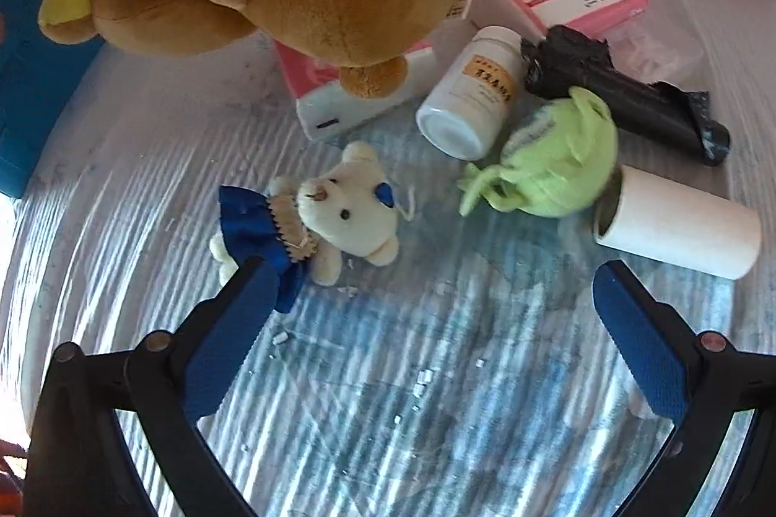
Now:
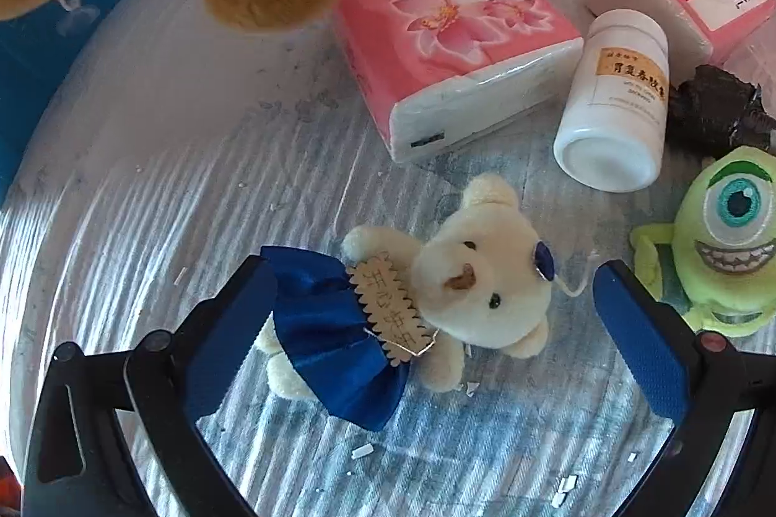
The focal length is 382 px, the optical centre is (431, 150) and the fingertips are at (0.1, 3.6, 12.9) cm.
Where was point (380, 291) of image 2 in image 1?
[285, 212]
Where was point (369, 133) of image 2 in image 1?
[297, 122]
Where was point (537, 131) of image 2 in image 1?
[412, 116]
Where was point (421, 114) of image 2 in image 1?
[318, 105]
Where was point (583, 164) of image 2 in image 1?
[439, 137]
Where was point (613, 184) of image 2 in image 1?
[461, 153]
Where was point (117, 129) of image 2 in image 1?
[123, 128]
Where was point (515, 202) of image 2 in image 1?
[375, 159]
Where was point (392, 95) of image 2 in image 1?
[297, 92]
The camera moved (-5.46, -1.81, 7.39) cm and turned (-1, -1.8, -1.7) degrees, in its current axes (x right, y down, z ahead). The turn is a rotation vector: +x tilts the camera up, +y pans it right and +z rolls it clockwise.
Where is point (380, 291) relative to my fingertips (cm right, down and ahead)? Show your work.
In image 1: (285, 212)
Lens distortion: small
Without the rotation = (285, 212) rotated by (1, 1.8, 1.7) degrees = (297, 200)
Shift in y = 200 − 291 = -91 px
Pixels from centre = 200 − 150 = 50 px
Depth = (focal length × move down − pixels from centre × move ahead) / shift = (382 × (-1.81) − 50 × 7.39) / (-91) = (-691.42 − 369.5) / (-91) = -1060.92 / (-91) = 11.7 cm
Right of the camera ≈ -1.6 cm
Down from the camera ≈ 4.5 cm
From the fingertips = (right, down, depth) − fingertips = (-1.6, 4.5, 11.7) − (0.1, 3.6, 12.9) = (-1.7, 0.9, -1.2) cm
Would the fingertips close on that exact spot? yes
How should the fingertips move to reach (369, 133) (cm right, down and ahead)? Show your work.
In image 1: (297, 122)
Lens distortion: too large to triangulate
Depth ≈ 17.8 cm
Right of the camera = (x − centre x) × depth / focal length = (369 − 431) × 17.8 / 382 = -2.9 cm
Down from the camera = (y − centre y) × depth / focal length = (133 − 150) × 17.8 / 382 = -0.8 cm
From the fingertips = (right, down, depth) − fingertips = (-2.9, -0.8, 17.8) − (0.1, 3.6, 12.9) = (-3.0, -4.4, 4.9) cm
Would the fingertips close on that exact spot? no
